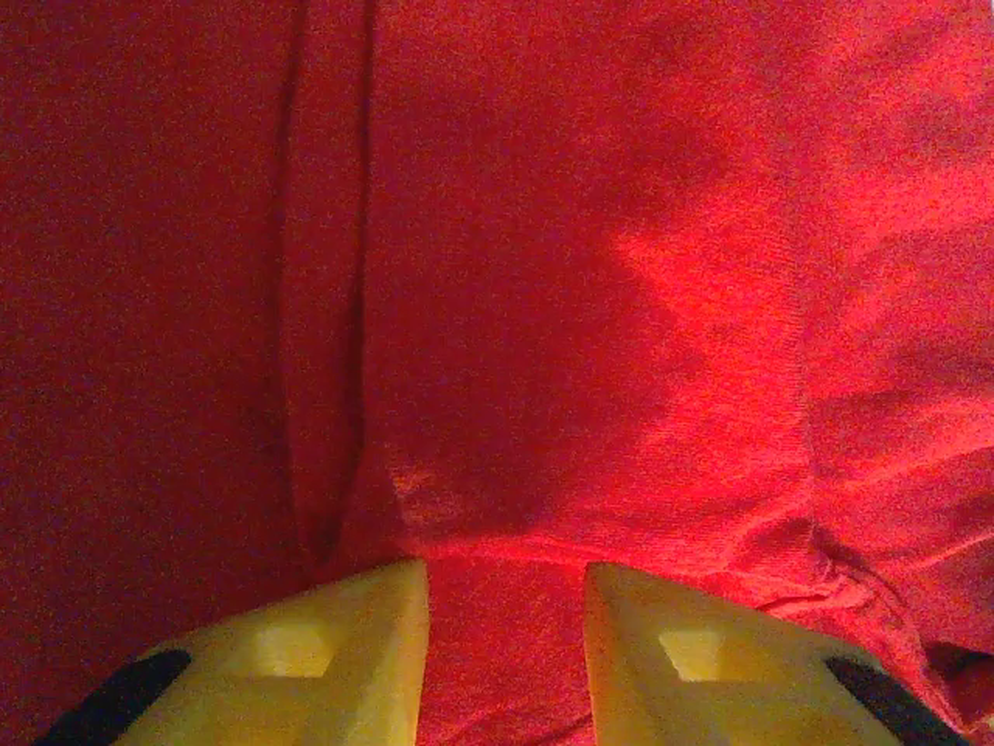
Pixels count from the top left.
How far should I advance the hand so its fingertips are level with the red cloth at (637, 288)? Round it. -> 2 cm
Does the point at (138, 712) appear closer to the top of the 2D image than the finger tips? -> no
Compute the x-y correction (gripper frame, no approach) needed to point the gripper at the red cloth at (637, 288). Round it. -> right: 2 cm / up: 4 cm
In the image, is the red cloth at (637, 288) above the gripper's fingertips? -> yes
